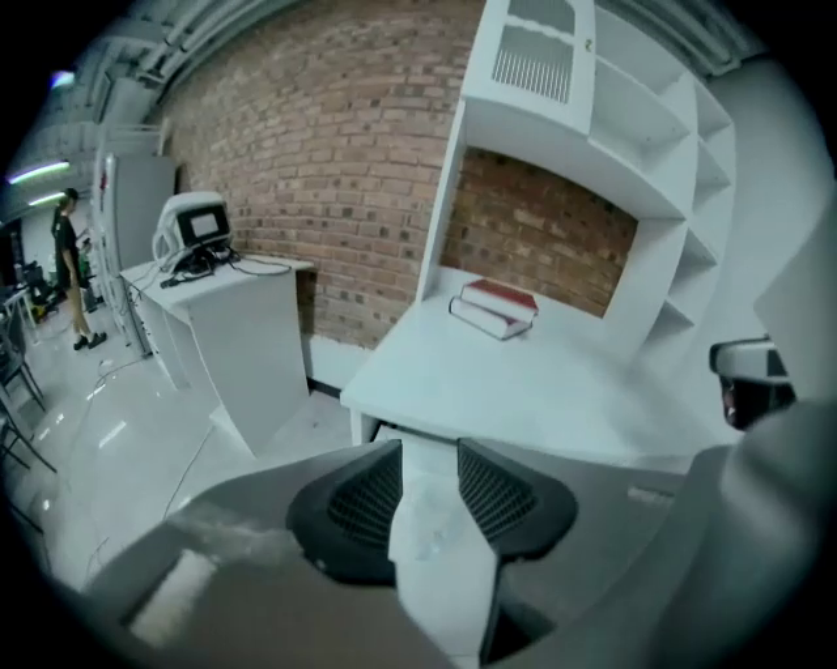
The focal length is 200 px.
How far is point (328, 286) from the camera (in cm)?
83.9
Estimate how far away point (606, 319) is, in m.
0.599
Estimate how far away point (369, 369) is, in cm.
24.3
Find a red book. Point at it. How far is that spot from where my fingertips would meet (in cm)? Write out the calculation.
Where the fingertips would meet: at (437, 429), depth ≈ 11.0 cm
Red book: at (498, 298), depth ≈ 39.0 cm
Ahead = object depth − fingertip depth = 39.0 − 11.0 = 28.0 cm
Right of the fingertips ≈ 14.7 cm
Down from the fingertips ≈ -13.7 cm
Total distance = √(ahead² + right² + down²) = √(28.0² + 14.7² + (-13.7)²) = 34.5 cm
